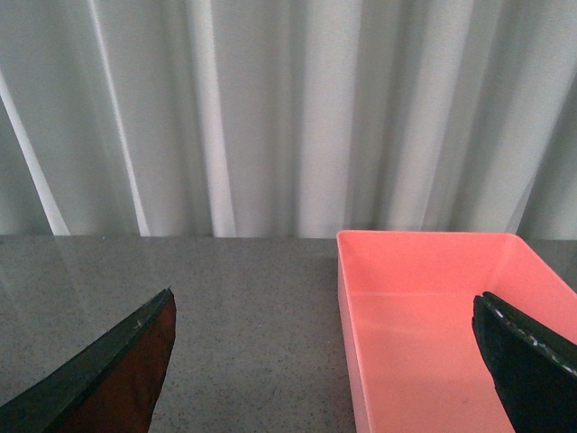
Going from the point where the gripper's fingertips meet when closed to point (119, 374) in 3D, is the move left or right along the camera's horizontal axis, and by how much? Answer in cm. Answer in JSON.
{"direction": "left", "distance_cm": 4.2}

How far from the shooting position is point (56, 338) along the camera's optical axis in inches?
17.84

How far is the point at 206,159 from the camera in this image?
600 millimetres

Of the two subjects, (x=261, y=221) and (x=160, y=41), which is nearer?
(x=160, y=41)

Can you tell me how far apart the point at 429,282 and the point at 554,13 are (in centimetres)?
39.7

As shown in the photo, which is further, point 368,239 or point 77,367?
point 368,239

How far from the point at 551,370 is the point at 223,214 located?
60.1 cm

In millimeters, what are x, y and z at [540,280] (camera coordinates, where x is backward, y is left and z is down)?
(-428, -303, 71)

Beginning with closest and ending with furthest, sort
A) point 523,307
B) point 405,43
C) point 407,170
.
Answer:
point 523,307
point 405,43
point 407,170

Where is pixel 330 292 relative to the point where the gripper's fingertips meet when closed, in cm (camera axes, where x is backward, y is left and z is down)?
(-43.7, -5.5, 8.5)

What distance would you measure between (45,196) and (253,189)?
36.5cm

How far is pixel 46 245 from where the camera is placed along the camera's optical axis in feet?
2.08

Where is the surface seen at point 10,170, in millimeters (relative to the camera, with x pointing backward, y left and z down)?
(-616, 483, -88)

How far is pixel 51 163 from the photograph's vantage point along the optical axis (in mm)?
599

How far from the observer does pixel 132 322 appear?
82 mm

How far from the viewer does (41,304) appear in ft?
1.66

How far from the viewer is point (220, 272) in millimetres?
577

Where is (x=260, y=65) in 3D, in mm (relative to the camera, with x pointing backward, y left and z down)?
(-528, 42, -229)

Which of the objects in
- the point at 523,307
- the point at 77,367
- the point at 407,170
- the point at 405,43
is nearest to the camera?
the point at 77,367

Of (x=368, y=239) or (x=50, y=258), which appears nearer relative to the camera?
(x=368, y=239)

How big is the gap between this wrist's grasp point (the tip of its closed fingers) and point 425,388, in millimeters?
363

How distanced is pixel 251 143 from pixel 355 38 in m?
0.22

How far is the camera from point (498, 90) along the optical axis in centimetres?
54.9

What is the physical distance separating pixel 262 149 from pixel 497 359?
539 millimetres

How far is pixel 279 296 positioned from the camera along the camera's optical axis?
1.733 ft

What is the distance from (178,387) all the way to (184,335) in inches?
3.00

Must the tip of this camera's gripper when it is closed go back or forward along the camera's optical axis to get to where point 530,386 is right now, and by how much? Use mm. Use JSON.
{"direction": "back", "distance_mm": 21}
